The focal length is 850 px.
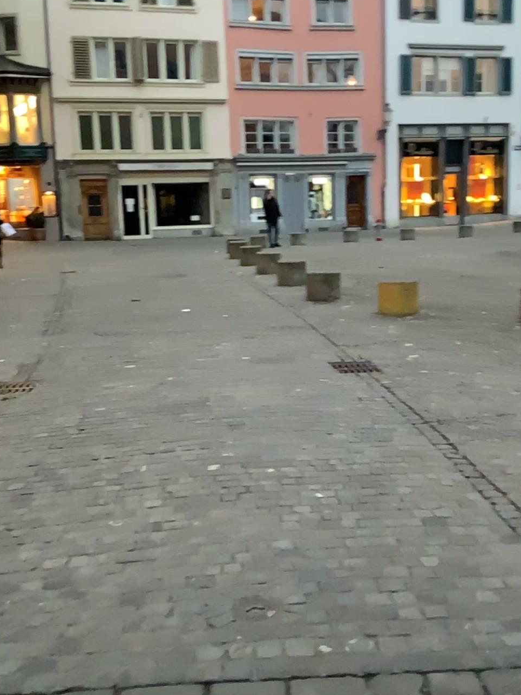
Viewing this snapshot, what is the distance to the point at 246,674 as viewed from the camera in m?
2.53

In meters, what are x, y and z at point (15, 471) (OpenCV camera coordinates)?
(-1.31, 0.67, 4.67)

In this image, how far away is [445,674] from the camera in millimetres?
2476

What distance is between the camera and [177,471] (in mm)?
4482

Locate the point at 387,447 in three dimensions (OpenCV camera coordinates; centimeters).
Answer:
(71, 56, 476)

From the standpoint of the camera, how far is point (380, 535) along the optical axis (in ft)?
11.5

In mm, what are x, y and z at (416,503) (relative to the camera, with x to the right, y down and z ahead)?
(710, 712, 3885)

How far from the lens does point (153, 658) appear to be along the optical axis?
2.65 meters

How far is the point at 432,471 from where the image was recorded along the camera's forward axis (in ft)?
14.2

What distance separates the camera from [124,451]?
4.88 meters

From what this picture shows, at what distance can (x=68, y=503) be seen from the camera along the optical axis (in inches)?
161

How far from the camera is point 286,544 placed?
11.4 feet
